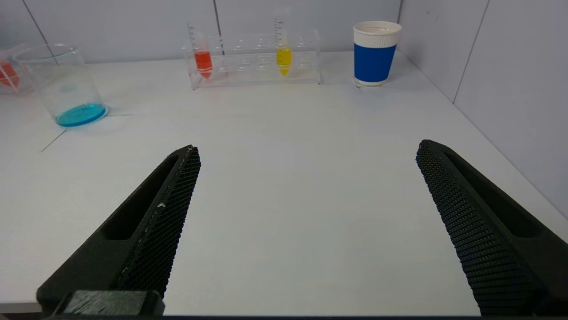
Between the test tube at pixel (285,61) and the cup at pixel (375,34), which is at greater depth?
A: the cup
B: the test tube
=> B
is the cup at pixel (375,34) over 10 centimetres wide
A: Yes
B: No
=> B
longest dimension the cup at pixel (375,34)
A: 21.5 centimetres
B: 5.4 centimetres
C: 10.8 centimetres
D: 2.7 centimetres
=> C
